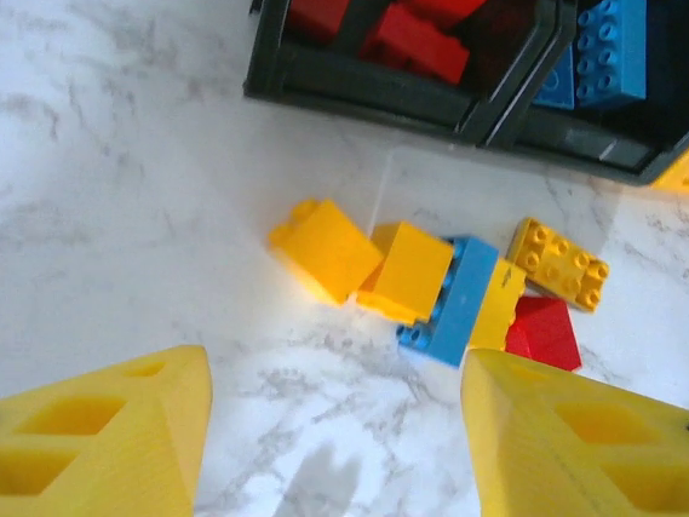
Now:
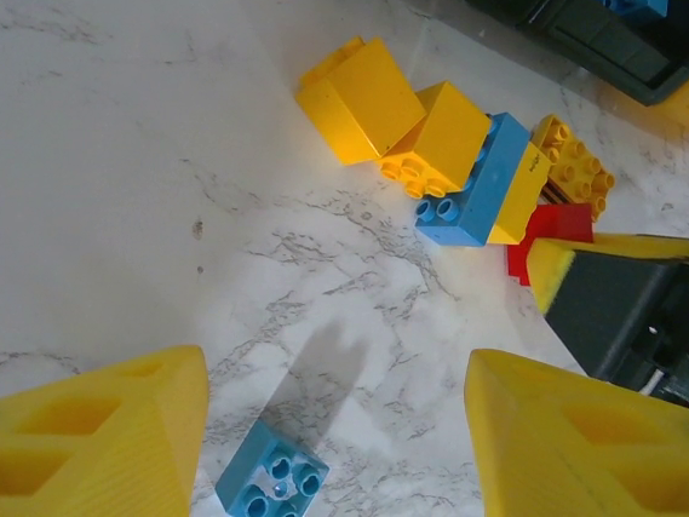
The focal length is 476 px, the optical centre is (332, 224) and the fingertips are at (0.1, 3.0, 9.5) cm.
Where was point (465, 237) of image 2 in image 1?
[439, 361]
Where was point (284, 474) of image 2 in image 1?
out of view
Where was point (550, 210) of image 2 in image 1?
[529, 318]
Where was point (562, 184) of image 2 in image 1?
[548, 283]
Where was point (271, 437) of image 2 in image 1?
out of view
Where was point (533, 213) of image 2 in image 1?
[511, 324]
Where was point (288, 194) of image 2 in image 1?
[270, 336]
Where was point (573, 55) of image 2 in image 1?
[544, 158]
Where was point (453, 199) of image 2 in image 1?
[422, 327]
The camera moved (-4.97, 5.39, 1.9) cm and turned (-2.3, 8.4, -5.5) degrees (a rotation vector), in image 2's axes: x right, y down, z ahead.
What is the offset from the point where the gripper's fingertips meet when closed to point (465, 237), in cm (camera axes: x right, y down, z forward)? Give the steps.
Same point in image 1: (439, 361)
Lens distortion: small
Corrected for the turn = (439, 361) rotated by (2.3, -8.4, 5.5) degrees = (355, 344)
Disparity in x = 355 - 465 = -110 px
Pixels from centre = 355 - 332 = 23 px
Depth = (focal length * move right - pixels from centre * move ahead) / disparity = (476 * (-4.97) - 23 * 1.9) / (-110) = (-2365.72 - 43.7) / (-110) = -2409.42 / (-110) = 21.9 cm
Right of the camera = (x - centre x) * depth / focal length = (465 - 332) * 21.9 / 476 = 6.1 cm
Down from the camera = (y - centre y) * depth / focal length = (237 - 224) * 21.9 / 476 = 0.6 cm
Offset = (right, down, depth) - fingertips = (6.1, 0.6, 21.9) - (0.1, 3.0, 9.5) = (6.0, -2.4, 12.4) cm
Between the fingers? no
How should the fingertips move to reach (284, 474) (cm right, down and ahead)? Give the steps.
Same point in image 1: out of view, so can't triangulate
Depth by eye ≈ 18.1 cm
Right of the camera = (x - centre x) * depth / focal length = (284 - 332) * 18.1 / 476 = -1.8 cm
Down from the camera = (y - centre y) * depth / focal length = (474 - 224) * 18.1 / 476 = 9.5 cm
Offset = (right, down, depth) - fingertips = (-1.8, 9.5, 18.1) - (0.1, 3.0, 9.5) = (-1.9, 6.5, 8.6) cm
Between the fingers? no
